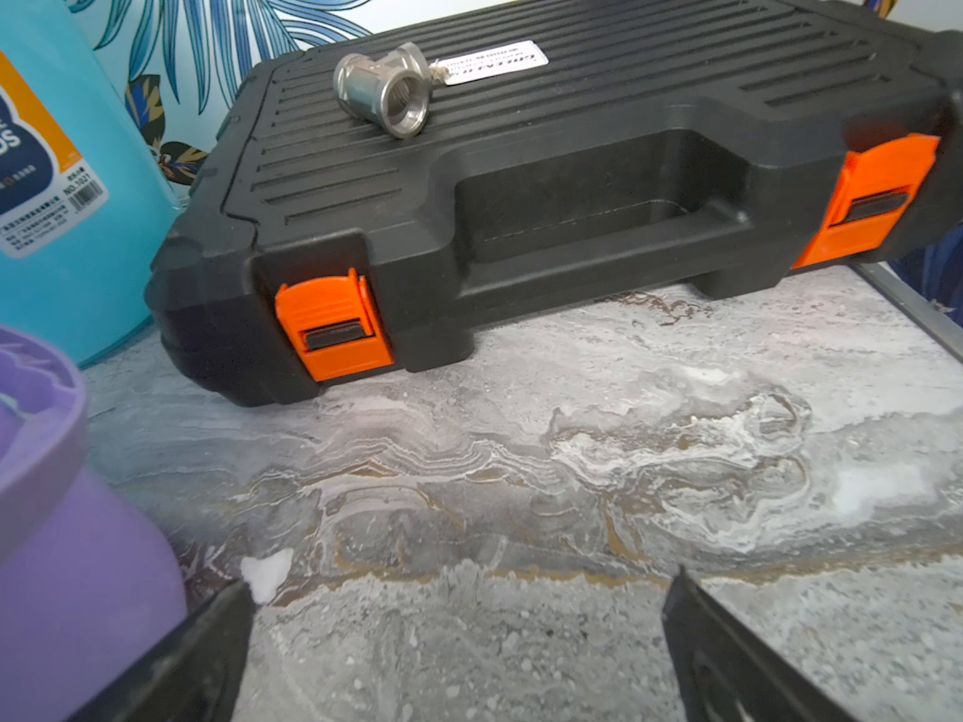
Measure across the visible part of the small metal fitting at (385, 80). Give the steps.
True size ≈ 4.8 cm
Opposite edges: (344, 57), (429, 105)
Apparent size = √((429 - 344)² + (105 - 57)²) = 98 px
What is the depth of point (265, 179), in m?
0.193
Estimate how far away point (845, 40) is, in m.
0.194
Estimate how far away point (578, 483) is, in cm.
15.7
